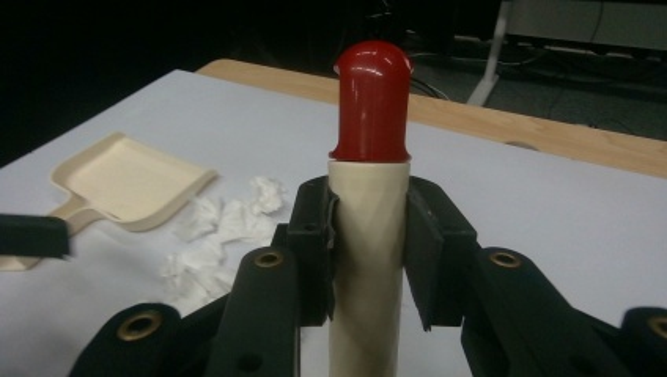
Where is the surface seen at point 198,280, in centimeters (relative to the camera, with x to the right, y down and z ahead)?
(-11.1, 7.7, 28.3)

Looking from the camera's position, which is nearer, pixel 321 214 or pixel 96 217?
pixel 321 214

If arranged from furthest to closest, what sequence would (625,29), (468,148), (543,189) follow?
1. (625,29)
2. (468,148)
3. (543,189)

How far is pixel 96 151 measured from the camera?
0.417 metres

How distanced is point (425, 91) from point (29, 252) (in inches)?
67.73

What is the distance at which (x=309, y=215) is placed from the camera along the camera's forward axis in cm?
8.1

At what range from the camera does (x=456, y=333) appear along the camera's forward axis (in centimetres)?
23.5

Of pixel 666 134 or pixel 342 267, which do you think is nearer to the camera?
pixel 342 267

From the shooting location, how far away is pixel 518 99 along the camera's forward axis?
5.071 feet

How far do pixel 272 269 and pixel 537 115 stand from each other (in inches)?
66.02

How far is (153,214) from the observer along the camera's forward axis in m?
0.322

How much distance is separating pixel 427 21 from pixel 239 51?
949 millimetres

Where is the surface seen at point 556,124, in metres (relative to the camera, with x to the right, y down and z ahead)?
(0.277, -0.079, 0.422)

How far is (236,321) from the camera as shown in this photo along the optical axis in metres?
0.055

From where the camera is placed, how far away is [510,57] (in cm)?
177.0

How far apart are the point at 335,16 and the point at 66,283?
1.399 metres

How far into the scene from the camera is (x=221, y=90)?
523 mm

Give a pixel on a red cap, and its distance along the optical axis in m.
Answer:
(373,102), 0.085 m

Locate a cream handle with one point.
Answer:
(370,275)
